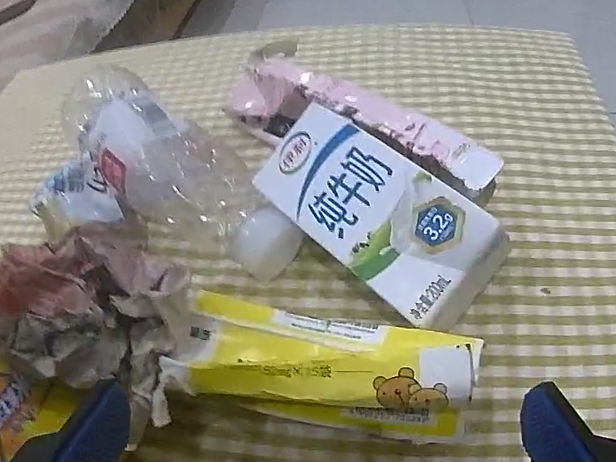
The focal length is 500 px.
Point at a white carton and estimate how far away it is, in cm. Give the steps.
Pixel: (402, 230)
Edge pixels: (344, 265), (418, 167)
Size in the image = √((418 − 344)² + (265 − 167)²) = 123 px
Actual size ≈ 5.0 cm
Depth = focal length × actual size ÷ size in the image = 500 × 5.0 ÷ 123 = 20.3 cm
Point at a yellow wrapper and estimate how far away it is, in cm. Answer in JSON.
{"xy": [402, 383], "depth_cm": 15.3}
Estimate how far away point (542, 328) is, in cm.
20.6
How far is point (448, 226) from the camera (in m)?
0.187
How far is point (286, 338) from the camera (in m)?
0.182
